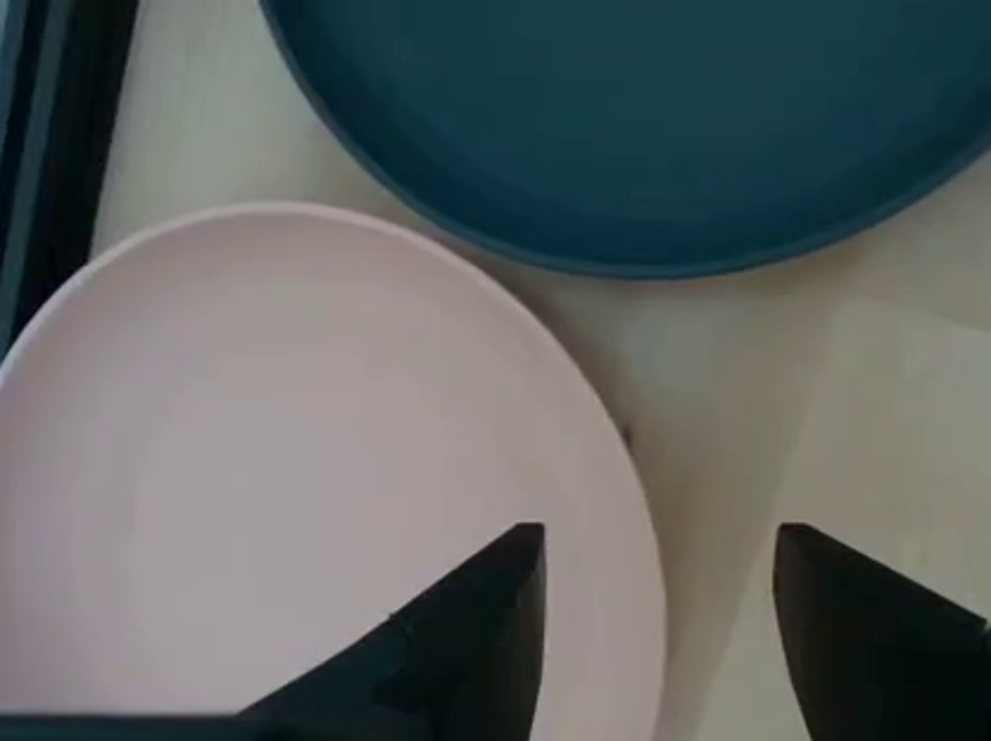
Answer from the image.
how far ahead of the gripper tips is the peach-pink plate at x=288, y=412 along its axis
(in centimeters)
10.4 cm
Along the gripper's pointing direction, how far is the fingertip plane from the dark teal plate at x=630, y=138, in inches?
3.9 in
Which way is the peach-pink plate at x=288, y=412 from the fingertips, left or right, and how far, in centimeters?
Left: 9.6 cm
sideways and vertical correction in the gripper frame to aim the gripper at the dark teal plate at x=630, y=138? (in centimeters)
Left: 0.3 cm, then up: 5.9 cm
